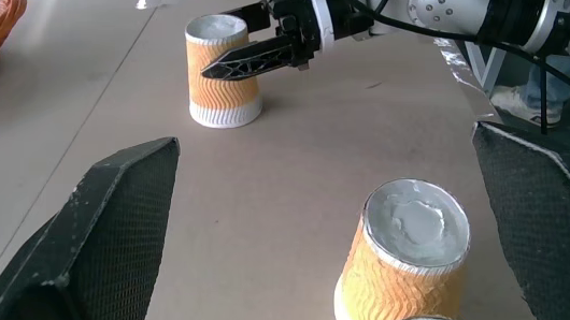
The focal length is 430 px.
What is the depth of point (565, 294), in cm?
7.0
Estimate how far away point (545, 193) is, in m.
0.074
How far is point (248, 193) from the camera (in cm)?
32.5
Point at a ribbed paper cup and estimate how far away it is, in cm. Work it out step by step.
Location: (402, 273)
Opposite edges: (350, 253), (461, 293)
Apparent span = sqrt((461 - 350)^2 + (293 - 253)^2) = 118 px
Actual span ≈ 5.5 cm
Depth = focal length * actual span / apparent span = 430 * 5.5 / 118 = 20.0 cm
